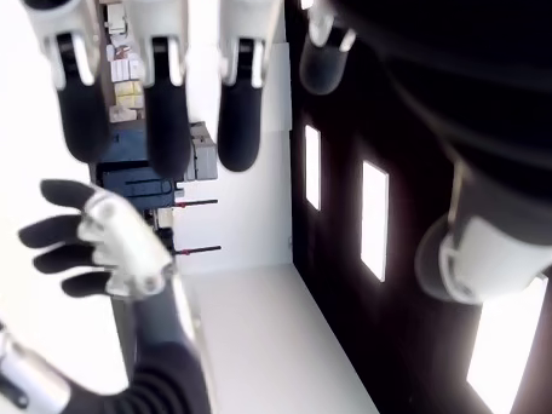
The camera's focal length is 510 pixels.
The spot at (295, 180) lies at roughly 5089 mm from the camera.
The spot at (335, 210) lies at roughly 4516 mm from the camera.
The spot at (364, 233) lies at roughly 3959 mm from the camera.
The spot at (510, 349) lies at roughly 2264 mm from the camera.
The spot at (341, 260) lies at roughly 4431 mm from the camera.
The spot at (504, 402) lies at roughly 2268 mm from the camera.
